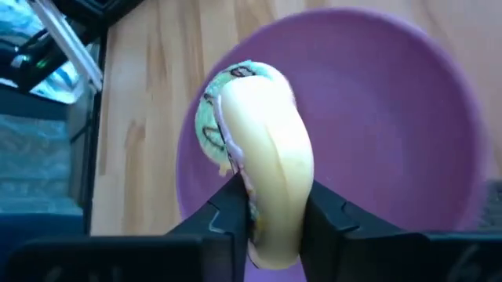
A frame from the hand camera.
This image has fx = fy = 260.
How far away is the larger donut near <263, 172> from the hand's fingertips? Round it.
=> 3 centimeters.
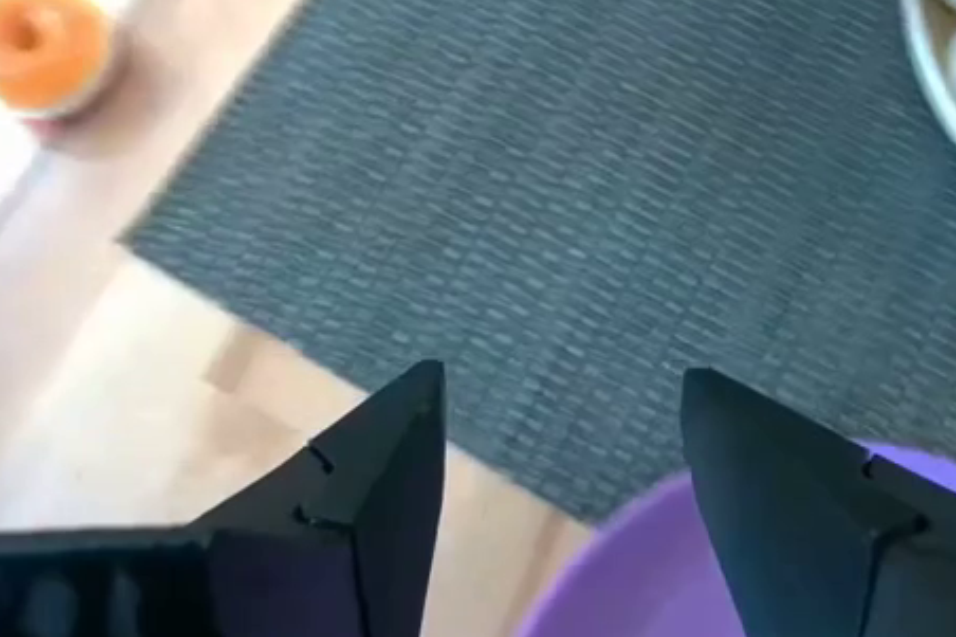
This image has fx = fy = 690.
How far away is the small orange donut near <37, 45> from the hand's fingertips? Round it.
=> 23 centimeters.
